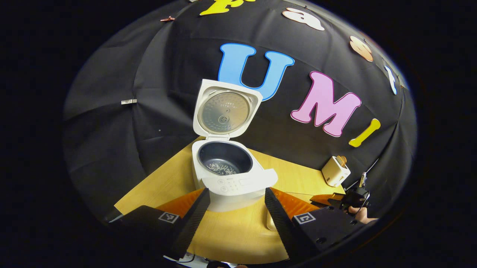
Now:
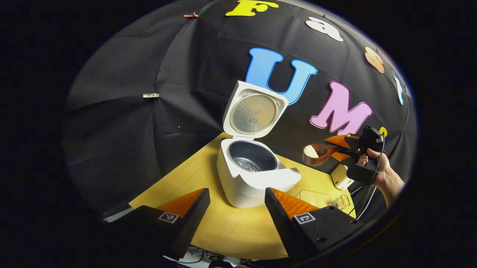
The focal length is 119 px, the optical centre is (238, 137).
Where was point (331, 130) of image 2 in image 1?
[316, 124]
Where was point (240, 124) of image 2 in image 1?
[211, 124]
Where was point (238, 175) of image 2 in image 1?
[201, 179]
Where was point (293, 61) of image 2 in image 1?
[267, 53]
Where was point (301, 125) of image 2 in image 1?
[282, 121]
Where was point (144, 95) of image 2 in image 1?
[122, 102]
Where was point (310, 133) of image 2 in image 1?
[293, 128]
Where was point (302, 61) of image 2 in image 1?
[277, 52]
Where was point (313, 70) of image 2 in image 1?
[290, 61]
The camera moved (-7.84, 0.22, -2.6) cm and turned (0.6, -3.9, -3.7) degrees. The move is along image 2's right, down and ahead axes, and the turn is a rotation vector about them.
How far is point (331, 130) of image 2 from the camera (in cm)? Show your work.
Same point in image 1: (316, 124)
Lens distortion: too large to triangulate
Estimated depth ≈ 53.3 cm
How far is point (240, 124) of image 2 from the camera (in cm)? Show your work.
Same point in image 1: (211, 124)
Lens distortion: small
Without the rotation = (211, 124) rotated by (-0.6, 3.9, 3.7) degrees = (220, 124)
Disparity in x = 220 − 240 = -20 px
Pixels from centre = 220 − 238 = -18 px
Depth = (focal length × move right − pixels from centre × move ahead) ÷ disparity = (119 × (-7.84) − (-18) × (-2.6)) ÷ (-20) = (-932.96 − 46.8) ÷ (-20) = -979.76 ÷ (-20) = 49.0 cm
